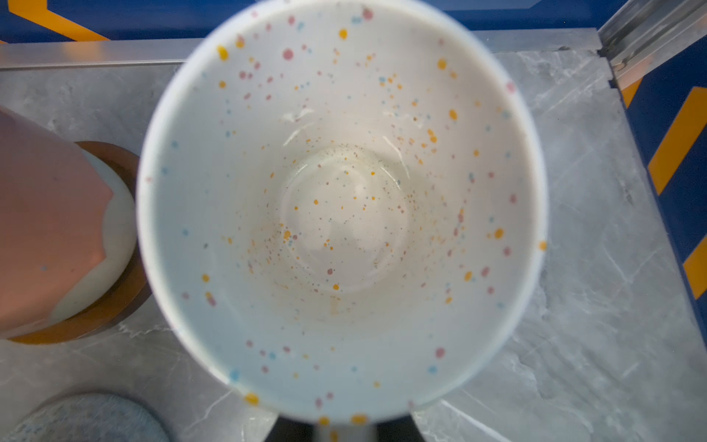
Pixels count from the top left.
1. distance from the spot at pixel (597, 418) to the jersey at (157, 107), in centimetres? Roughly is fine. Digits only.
Not visible.
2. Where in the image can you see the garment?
Garment not found.
